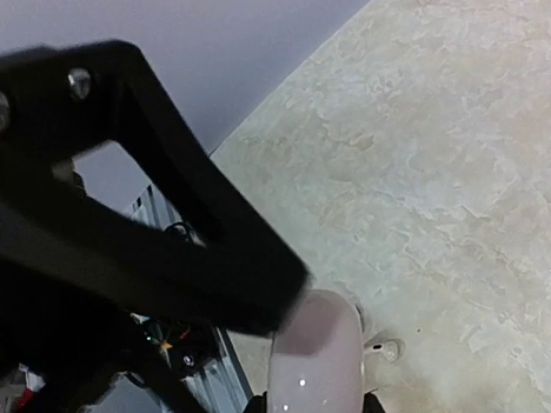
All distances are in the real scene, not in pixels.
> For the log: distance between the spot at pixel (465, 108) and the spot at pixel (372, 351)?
Looks like 23.3cm.
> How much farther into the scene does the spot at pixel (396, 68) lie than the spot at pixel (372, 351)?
Approximately 10.0cm.
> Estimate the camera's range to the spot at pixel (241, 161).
Around 50.4cm.
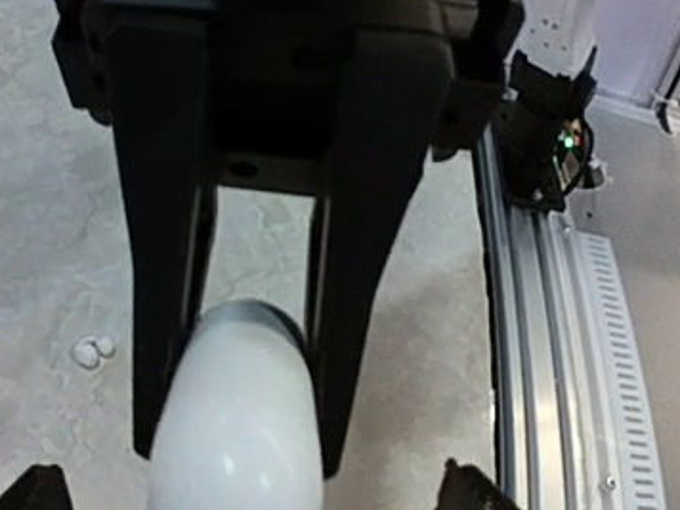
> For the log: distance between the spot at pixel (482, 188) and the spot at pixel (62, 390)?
Looks like 44.9cm.
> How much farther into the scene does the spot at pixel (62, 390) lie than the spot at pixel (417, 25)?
Approximately 29.1cm.
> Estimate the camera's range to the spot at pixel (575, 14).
Around 50.5cm.
